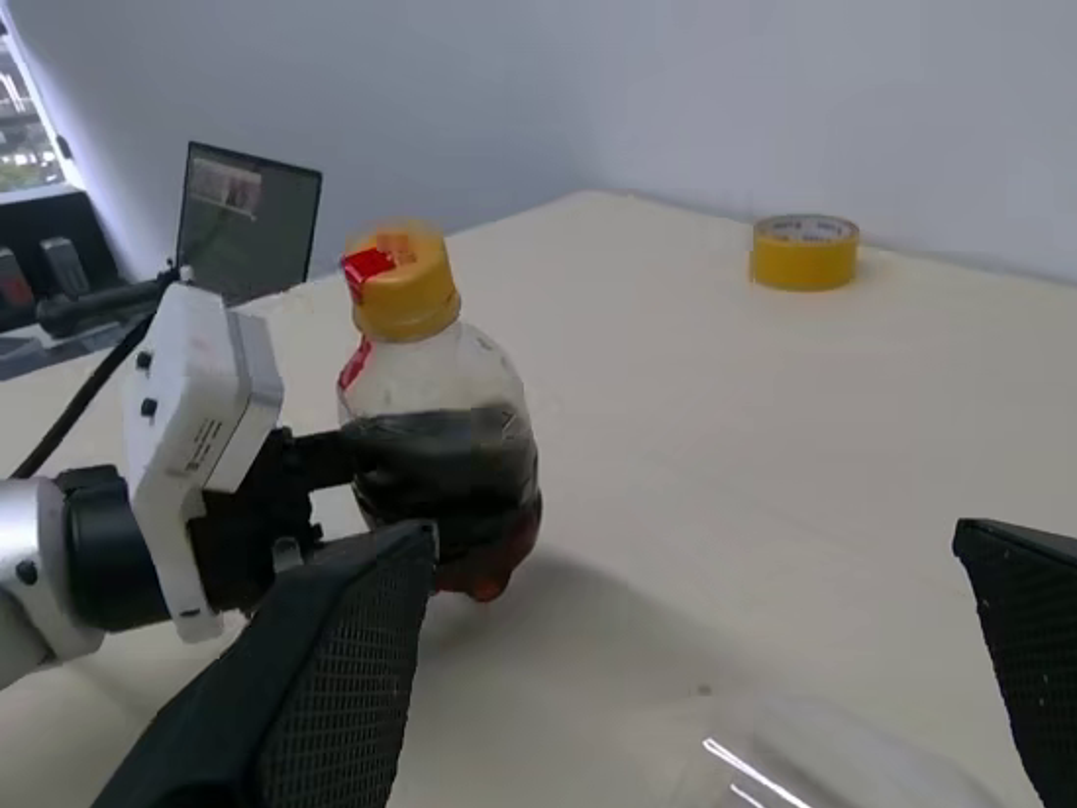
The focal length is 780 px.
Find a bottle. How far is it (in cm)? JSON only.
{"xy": [434, 410], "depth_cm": 24.6}
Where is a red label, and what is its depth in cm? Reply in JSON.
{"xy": [359, 357], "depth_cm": 24.5}
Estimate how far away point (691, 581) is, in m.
0.341
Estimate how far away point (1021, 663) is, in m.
0.087
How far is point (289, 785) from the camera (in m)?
0.061
